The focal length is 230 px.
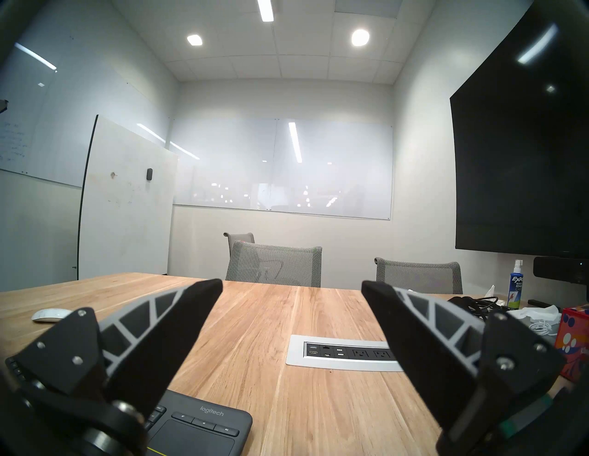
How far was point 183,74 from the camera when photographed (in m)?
2.857

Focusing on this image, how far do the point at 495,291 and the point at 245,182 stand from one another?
2656 millimetres

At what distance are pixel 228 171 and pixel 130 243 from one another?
144.0 centimetres

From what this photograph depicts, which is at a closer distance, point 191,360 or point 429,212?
point 191,360

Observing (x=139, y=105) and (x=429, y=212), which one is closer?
(x=429, y=212)

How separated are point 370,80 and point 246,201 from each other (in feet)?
7.468

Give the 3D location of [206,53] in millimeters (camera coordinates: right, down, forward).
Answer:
(-1032, -2065, 2454)

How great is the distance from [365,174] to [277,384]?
2729mm

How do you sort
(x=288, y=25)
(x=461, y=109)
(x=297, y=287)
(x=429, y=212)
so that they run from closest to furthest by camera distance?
(x=297, y=287), (x=461, y=109), (x=429, y=212), (x=288, y=25)

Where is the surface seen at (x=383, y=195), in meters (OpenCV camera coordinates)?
(1.133, -0.334, 2.691)

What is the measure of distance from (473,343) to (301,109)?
3.187 m

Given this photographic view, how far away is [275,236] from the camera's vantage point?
2.780 metres

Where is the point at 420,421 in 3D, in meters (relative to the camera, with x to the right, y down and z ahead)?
(0.163, 0.252, 0.223)

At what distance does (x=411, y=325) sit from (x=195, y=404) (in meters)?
0.273

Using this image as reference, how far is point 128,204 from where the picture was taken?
2.002 m

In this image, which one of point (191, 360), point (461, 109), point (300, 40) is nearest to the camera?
point (191, 360)

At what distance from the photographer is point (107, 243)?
1792 millimetres

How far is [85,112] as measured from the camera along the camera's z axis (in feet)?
5.331

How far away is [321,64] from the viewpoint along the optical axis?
100.85 inches

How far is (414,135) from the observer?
2116mm

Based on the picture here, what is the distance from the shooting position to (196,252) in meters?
2.861

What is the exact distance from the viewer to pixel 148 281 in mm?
809

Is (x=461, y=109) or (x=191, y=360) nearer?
(x=191, y=360)
